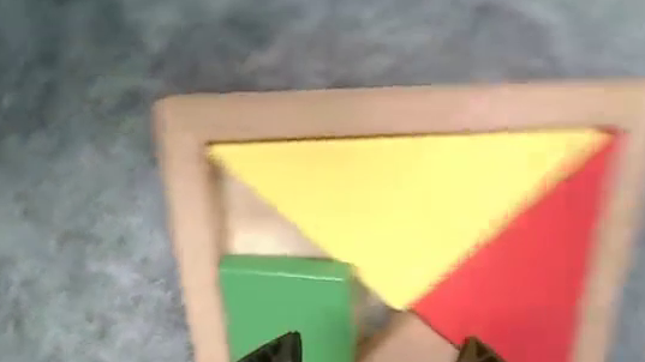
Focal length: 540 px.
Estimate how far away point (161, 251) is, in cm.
15.7
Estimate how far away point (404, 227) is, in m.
0.15
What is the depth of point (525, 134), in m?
0.14
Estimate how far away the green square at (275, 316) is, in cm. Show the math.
True size ~ 3.8 cm
Edges: (225, 314), (356, 321)
Size in pixels = sqrt((356 - 225)**2 + (321 - 314)**2) = 131 px
Distance = focal length * true size / size in pixels = 540 * 3.8 / 131 = 15.7 cm
